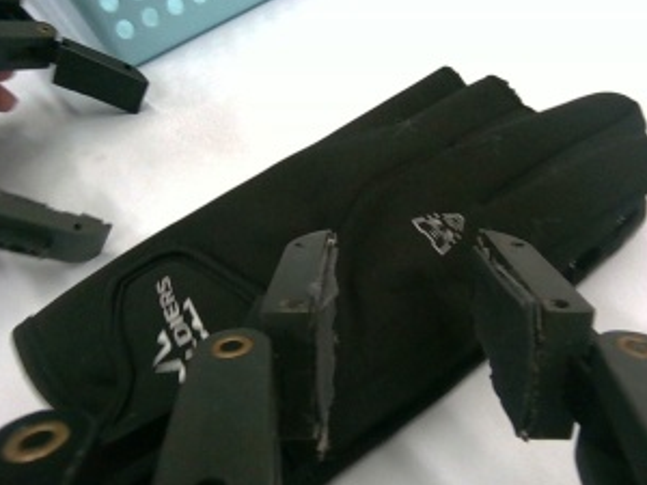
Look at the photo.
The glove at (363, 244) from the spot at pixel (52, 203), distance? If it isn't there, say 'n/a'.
0.16 m.
